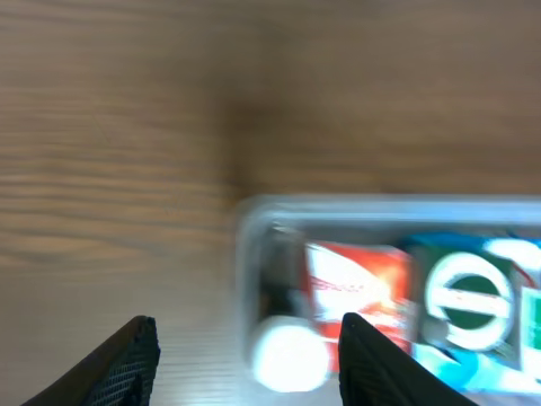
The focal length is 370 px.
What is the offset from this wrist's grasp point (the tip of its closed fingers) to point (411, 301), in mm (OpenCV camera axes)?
(97, 27, 140)

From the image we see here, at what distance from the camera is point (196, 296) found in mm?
269

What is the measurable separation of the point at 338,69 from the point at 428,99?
7.9 cm

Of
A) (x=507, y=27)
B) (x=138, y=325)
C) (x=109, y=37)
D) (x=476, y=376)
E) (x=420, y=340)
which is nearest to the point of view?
(x=138, y=325)

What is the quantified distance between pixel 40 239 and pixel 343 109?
0.257 meters

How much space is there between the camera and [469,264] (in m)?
0.236

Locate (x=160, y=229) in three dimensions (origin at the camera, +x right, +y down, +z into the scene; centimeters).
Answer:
(-8.4, 2.0, 27.2)

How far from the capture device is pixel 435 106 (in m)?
0.313

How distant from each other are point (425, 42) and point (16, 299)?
0.385 metres

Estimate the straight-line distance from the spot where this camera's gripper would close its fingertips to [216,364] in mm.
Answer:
192

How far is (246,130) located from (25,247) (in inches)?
7.50

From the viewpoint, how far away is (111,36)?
287 millimetres

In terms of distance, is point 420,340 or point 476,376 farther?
point 476,376

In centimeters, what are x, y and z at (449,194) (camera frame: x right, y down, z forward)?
(14.1, -0.7, 30.4)

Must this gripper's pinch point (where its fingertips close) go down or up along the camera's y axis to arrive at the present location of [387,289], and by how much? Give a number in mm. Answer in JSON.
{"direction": "down", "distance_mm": 22}

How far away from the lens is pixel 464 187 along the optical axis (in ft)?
1.005

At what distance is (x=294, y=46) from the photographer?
305mm

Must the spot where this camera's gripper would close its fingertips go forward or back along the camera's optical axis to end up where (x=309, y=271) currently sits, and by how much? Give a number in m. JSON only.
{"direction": "forward", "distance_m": 0.152}

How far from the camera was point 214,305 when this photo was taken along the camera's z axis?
270 mm

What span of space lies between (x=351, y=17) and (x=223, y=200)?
0.189 metres

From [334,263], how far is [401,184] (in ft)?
0.328

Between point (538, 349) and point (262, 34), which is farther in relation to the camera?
point (262, 34)

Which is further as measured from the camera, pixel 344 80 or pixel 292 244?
pixel 344 80

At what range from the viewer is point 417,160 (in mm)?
305

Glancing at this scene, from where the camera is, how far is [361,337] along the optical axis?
0.264 feet

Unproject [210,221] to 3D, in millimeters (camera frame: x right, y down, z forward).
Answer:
(-47, 14, 278)

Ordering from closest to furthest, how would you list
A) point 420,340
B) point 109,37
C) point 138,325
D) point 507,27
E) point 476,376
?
point 138,325
point 420,340
point 476,376
point 109,37
point 507,27
